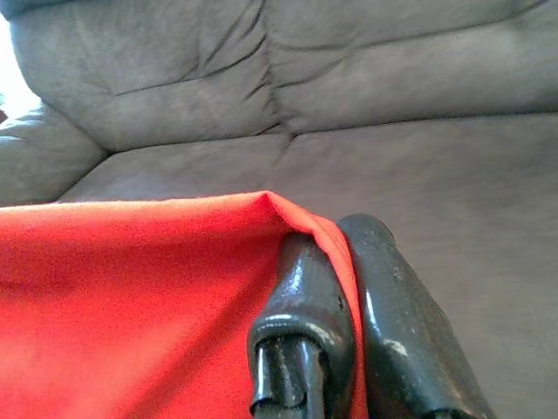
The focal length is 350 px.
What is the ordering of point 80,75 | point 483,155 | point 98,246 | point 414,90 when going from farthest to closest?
point 80,75 > point 414,90 > point 483,155 > point 98,246

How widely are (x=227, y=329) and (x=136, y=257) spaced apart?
0.031 meters

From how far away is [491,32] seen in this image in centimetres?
48.6

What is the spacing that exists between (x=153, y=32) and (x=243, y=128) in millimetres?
257

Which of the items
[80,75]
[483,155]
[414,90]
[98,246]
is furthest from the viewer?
[80,75]

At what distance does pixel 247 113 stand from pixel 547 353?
0.586 meters

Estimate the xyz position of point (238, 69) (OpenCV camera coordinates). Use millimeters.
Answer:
(-72, -261, 669)

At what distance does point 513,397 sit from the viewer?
25.5 centimetres

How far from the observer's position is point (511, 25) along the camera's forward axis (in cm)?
47.6

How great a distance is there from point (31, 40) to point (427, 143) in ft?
2.982

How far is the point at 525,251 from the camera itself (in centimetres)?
32.9

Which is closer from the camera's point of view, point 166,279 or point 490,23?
point 166,279

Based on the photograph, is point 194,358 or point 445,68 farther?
point 445,68

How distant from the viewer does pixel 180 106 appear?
0.735 m

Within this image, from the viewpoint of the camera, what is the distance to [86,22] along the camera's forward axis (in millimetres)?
751

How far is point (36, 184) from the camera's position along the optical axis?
0.784 metres

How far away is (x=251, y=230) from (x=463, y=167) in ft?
1.439

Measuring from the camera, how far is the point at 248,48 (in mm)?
650

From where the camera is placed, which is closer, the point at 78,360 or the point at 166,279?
the point at 166,279

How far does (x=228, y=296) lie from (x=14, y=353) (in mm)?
86

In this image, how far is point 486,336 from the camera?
0.940 ft

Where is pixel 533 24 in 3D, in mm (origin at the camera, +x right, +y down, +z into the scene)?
(344, -243, 465)

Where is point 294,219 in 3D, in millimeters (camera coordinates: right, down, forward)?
(4, 3, 70)
